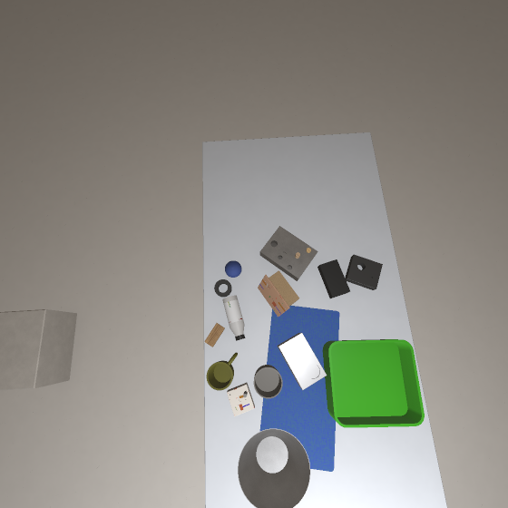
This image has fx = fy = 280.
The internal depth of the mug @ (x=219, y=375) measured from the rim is 3.2 inches.
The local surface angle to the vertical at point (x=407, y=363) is 0 degrees.
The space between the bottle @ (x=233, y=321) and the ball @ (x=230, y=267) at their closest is 2.4 inches.
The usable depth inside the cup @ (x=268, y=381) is 3.1 inches.
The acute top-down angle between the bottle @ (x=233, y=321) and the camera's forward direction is 13 degrees.
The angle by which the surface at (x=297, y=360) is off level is 0 degrees.
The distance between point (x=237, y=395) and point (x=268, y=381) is 4.1 inches.
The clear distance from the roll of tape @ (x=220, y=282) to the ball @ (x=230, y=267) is 0.6 inches.
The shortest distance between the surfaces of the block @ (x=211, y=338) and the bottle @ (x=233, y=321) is 0.7 inches.
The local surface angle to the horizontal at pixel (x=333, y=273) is 0 degrees.
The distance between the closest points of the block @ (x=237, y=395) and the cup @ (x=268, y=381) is 0.9 inches.
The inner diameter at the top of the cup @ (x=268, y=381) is 2.9 inches.
